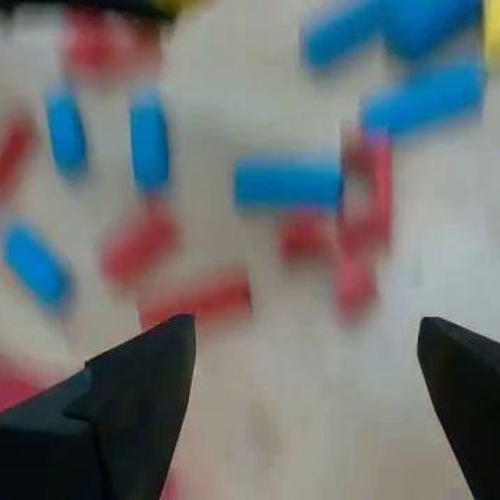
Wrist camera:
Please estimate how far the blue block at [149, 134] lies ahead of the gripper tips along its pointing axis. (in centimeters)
27.6 centimeters.
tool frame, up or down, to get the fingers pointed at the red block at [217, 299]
Down.
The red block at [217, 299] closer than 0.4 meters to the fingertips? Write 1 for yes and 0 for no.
1
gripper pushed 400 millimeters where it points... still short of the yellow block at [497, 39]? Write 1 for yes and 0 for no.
0
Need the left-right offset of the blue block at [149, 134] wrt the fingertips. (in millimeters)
Left by 109 millimeters.
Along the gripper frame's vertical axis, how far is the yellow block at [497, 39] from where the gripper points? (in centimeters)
Up by 8.3 centimeters.
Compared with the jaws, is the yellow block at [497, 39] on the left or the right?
Right.
